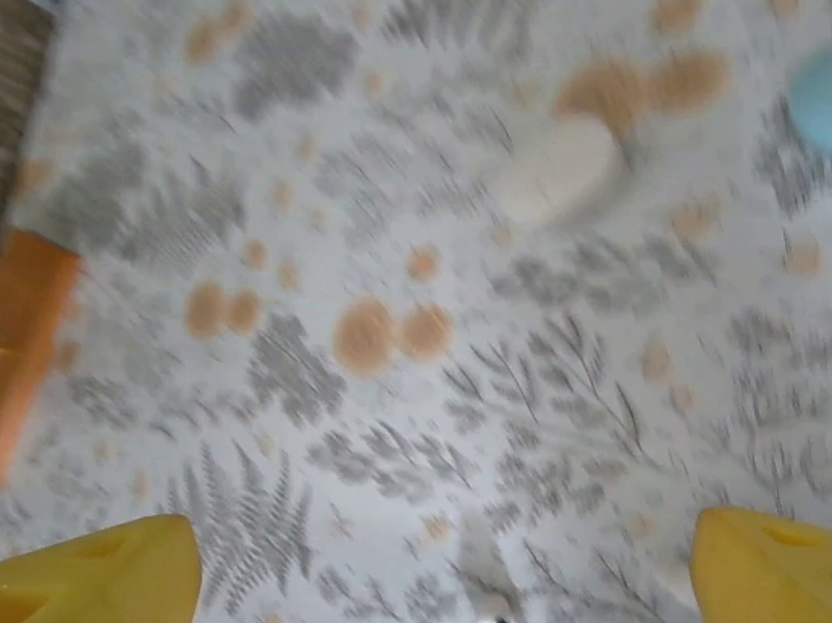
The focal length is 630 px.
- Which way should the gripper drift, left or right, to bump into the closed white case seen at (559, 168)?
- Right.
- The closed white case seen at (559, 168) would end up on which side, left or right, if the picture were turned through 180°?
- Left.
